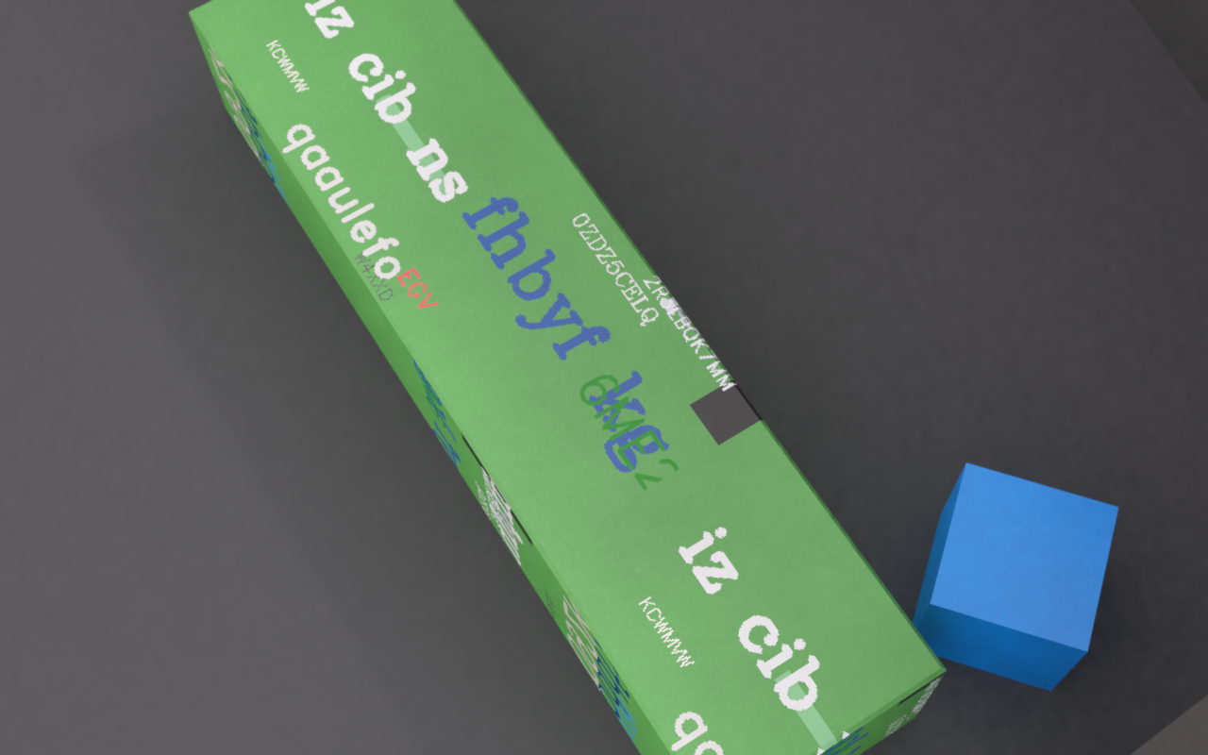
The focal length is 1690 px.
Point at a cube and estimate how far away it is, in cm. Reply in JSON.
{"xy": [1015, 577], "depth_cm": 31.0}
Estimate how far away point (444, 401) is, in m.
0.317
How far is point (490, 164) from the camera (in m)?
0.338
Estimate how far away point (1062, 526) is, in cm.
31.4
